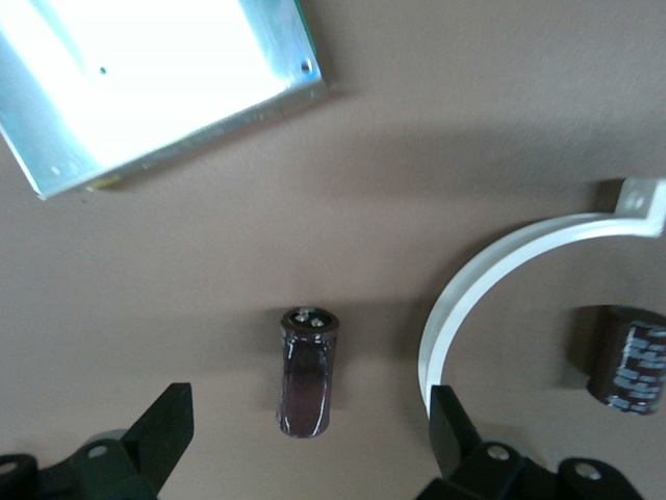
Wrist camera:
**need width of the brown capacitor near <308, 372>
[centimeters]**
about 2.5 centimeters

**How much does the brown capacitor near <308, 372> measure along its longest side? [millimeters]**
about 68 millimeters

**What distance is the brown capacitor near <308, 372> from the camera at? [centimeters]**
about 20.0 centimeters

